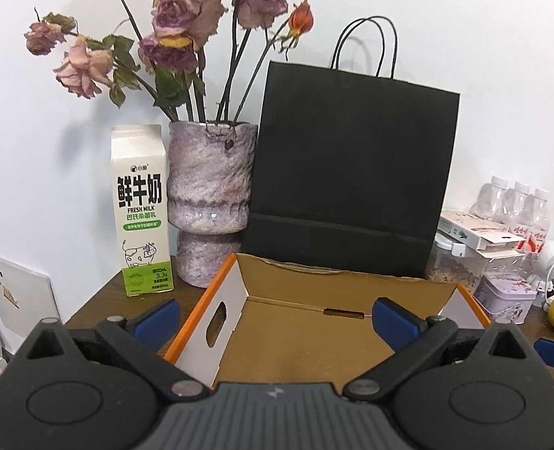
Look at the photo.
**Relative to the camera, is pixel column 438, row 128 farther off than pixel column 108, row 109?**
nope

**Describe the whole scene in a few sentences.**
A dark gripper with blue pads reaches toward an open cardboard box on a brown table. Behind the box stand a tall black paper bag, a carton of fresh milk and a stone-look vase of drooping, faded flowers. Clear bottles and plastic containers sit on the right, against a white wall.

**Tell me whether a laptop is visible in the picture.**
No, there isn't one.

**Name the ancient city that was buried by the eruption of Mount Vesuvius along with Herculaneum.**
Pompeii was buried along with Herculaneum in AD 79.

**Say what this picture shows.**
It shows a gripper in front of an open cardboard box, with a black paper bag, a flower vase and a milk carton behind it.

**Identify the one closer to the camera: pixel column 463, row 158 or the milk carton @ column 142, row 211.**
the milk carton @ column 142, row 211

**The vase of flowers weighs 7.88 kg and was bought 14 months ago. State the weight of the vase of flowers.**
7.88 kg

